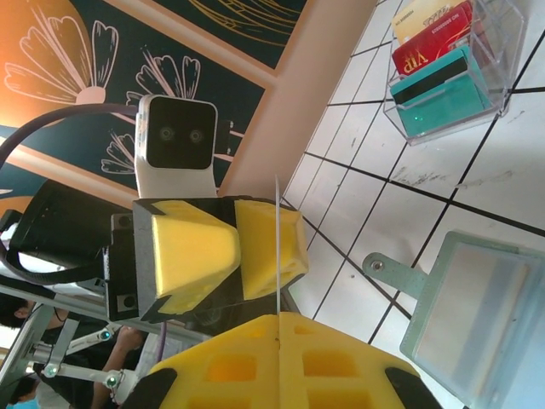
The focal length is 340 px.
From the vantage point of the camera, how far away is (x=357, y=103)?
20.95 inches

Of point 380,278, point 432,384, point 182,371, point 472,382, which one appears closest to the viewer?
point 182,371

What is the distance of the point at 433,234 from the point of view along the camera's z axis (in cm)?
28.6

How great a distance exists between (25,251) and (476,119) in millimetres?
363

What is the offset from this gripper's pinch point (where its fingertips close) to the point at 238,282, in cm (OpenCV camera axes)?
(-2.0, 0.5, 8.7)

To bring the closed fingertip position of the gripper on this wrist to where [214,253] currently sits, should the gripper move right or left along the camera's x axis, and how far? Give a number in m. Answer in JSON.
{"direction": "left", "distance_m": 0.024}

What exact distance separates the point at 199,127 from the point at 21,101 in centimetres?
59.4

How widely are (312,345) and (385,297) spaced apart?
263mm

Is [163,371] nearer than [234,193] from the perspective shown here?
Yes

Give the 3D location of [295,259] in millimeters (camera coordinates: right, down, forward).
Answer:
(10, 23, 149)

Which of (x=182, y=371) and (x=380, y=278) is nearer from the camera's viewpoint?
(x=182, y=371)

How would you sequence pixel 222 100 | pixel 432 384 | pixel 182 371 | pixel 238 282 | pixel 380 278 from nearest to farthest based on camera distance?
pixel 182 371, pixel 238 282, pixel 432 384, pixel 380 278, pixel 222 100

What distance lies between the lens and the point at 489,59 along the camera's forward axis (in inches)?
10.56

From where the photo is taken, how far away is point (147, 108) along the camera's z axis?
192 millimetres

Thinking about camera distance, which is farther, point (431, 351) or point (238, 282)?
point (431, 351)

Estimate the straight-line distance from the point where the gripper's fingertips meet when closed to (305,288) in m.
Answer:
0.369

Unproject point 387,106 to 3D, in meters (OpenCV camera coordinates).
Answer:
(0.150, -0.131, 0.434)

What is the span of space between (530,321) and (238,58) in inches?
25.22

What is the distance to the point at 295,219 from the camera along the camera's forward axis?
0.532 ft

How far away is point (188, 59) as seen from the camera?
652mm

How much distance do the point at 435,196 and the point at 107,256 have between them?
0.268 meters

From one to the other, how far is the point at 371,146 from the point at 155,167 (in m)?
0.316

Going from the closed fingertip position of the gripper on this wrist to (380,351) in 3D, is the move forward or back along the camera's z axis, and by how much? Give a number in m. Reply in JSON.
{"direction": "back", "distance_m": 0.024}

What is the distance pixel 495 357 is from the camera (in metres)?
0.197

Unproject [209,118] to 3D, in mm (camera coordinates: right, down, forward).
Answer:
(-39, -56, 207)

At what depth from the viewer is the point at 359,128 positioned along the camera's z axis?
488 millimetres

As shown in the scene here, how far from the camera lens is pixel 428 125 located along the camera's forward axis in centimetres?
32.7
